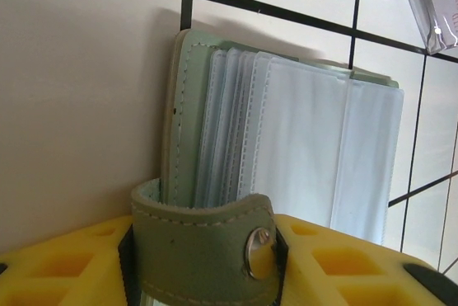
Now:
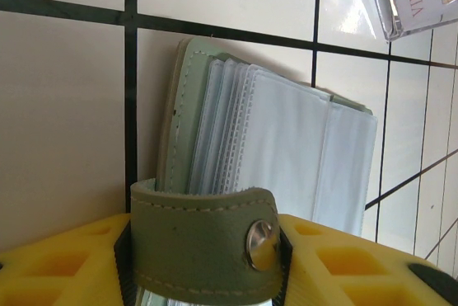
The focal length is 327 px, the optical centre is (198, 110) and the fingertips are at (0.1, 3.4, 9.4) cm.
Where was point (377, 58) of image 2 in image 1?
[414, 52]
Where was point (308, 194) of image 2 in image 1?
[327, 181]
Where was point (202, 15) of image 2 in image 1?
out of view
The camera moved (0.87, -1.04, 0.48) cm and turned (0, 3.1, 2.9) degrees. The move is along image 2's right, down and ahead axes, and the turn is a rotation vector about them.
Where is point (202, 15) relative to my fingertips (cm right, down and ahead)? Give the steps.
Match in image 1: out of view, so can't triangulate
Depth by eye ~ 10.8 cm
Right of the camera = (x - centre x) * depth / focal length = (202 - 198) * 10.8 / 327 = 0.1 cm
Down from the camera = (y - centre y) * depth / focal length = (15 - 110) * 10.8 / 327 = -3.1 cm
From the fingertips = (right, down, depth) - fingertips = (0.1, -3.1, 10.8) - (0.1, 3.4, 9.4) = (0.0, -6.5, 1.4) cm
Between the fingers? no
